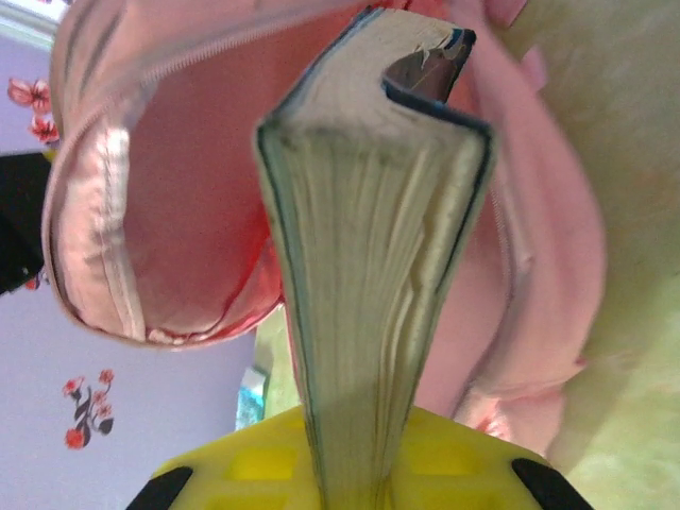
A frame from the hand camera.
From where this photo was taken, how far away is the book at (x=372, y=213) (inches)? Just the number. 2.0
What is the distance between the camera and the surface at (x=28, y=30) (inches)? Just the number. 25.1
Which has the lower depth value, the surface at (x=563, y=412) or the surface at (x=418, y=489)? surface at (x=418, y=489)
What depth would a depth sensor at the camera report for the surface at (x=287, y=391) (inches)? Just the number. 21.3
How far from the surface at (x=274, y=323) is the book at (x=372, y=213) (inches)? Just the number. 23.2
Depth of the surface at (x=97, y=408) from the viewer (inches)? Just the number. 24.7
Looking at this photo, what's the depth of the surface at (x=274, y=323) (inches)? Just the number. 24.5
